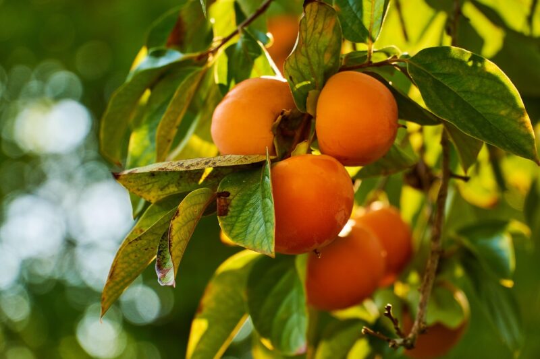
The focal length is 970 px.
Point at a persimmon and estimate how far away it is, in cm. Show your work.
Pixel: (310, 202)
Endpoints: (298, 253), (320, 155)
Apparent span = √((320 − 298)² + (253 − 155)²) = 100 px
True span ≈ 6.6 cm
Depth = focal length × true span ÷ apparent span = 970 × 6.6 ÷ 100 = 64.0 cm
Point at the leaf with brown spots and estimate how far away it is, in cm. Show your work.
Pixel: (182, 175)
Endpoints: (121, 184), (264, 159)
Apparent span = √((264 − 121)² + (184 − 159)²) = 145 px
True span ≈ 10.2 cm
Depth = focal length × true span ÷ apparent span = 970 × 10.2 ÷ 145 = 68.2 cm
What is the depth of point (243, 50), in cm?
81.6
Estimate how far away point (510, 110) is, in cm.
67.1
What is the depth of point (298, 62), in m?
0.691
